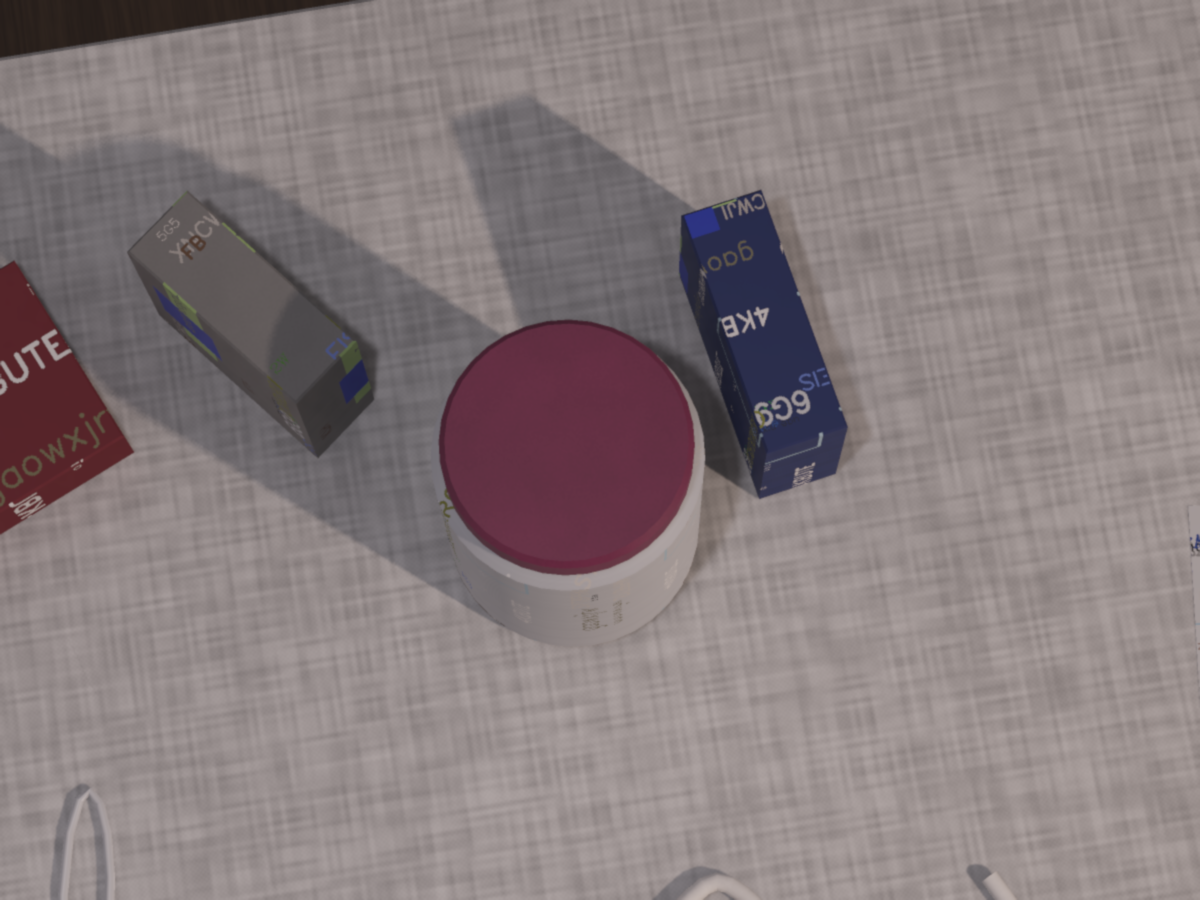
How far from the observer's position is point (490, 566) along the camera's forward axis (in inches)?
41.94

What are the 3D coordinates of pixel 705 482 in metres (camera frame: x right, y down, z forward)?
(0.038, 0.012, 1.183)

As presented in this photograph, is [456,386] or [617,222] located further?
[617,222]

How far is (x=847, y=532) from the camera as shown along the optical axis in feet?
3.864

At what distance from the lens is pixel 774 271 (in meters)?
1.126

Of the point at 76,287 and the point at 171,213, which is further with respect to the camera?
the point at 76,287

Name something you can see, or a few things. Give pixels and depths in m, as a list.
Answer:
- box [252,324]: 1.115 m

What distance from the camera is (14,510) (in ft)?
3.821

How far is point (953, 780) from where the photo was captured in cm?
115.7

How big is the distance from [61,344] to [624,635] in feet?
0.737

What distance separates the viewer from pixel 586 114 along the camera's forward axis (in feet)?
3.988

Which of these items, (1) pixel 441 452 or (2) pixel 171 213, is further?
(2) pixel 171 213

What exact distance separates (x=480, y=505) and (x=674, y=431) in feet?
0.218

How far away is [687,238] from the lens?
113.6 centimetres

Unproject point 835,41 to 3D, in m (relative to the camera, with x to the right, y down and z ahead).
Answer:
(0.087, -0.151, 1.221)

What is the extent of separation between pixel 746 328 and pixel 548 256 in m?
0.110

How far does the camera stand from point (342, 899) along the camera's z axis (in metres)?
1.149

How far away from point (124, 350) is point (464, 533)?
194mm
